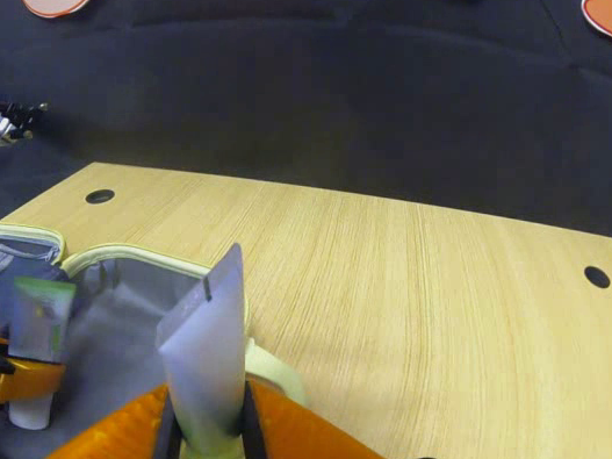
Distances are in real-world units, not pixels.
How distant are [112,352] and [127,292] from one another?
8.8cm

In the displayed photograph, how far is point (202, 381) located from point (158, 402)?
37mm

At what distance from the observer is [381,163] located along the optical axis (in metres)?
0.557

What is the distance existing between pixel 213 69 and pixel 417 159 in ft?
1.110

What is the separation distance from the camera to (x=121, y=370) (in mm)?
291

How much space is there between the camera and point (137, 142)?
2.020 feet

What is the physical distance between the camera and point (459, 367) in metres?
0.336

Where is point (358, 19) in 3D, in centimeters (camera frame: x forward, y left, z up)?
(40.5, -8.7, 29.8)

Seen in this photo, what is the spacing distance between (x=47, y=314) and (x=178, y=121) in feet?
1.527

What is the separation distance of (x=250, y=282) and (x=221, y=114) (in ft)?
1.008

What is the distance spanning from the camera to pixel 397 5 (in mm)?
380

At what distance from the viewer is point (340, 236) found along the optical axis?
20.53 inches

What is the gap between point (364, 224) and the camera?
550 millimetres

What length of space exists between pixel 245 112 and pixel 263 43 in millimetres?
128

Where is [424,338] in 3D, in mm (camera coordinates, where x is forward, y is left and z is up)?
(371, -133, -128)

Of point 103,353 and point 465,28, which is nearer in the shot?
point 103,353

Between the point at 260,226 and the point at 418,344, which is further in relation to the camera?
the point at 260,226

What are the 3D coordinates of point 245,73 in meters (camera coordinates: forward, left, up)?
(0.493, 0.076, 0.255)

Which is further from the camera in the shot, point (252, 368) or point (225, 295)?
point (252, 368)

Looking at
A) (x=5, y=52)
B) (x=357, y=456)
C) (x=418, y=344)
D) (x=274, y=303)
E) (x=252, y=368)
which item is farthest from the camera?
(x=5, y=52)

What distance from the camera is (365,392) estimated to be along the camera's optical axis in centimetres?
31.2

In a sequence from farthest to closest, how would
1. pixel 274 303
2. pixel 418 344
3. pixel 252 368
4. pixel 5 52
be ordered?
pixel 5 52, pixel 274 303, pixel 418 344, pixel 252 368

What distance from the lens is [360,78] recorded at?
1.531ft
